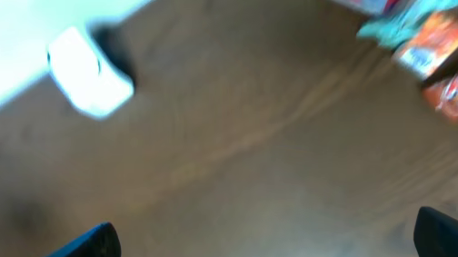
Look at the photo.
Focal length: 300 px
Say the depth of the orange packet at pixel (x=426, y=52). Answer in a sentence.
That's 36.7 centimeters.
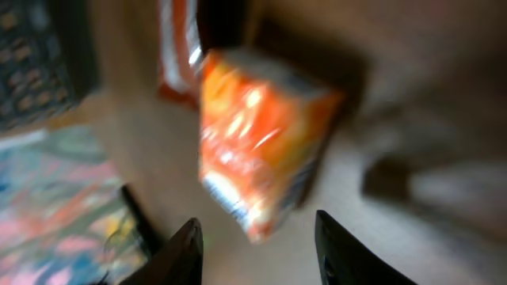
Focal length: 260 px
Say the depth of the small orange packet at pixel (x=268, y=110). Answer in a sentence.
That's 8.1 centimeters.
